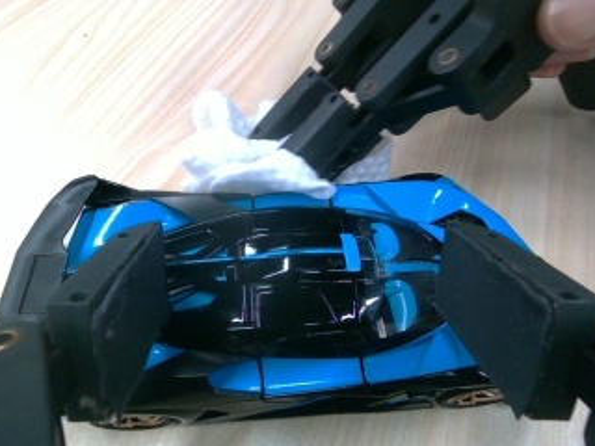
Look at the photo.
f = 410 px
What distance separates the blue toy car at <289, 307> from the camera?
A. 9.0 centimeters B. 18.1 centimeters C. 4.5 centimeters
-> A.
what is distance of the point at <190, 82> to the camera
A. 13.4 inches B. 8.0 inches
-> B.
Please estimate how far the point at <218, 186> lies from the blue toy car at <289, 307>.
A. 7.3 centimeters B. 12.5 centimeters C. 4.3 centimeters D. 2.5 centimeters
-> C.
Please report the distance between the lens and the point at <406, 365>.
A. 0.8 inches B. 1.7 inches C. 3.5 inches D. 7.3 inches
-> C.
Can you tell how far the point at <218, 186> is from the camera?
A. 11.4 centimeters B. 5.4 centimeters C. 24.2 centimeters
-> A.
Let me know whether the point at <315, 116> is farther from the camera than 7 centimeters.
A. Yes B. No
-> A.
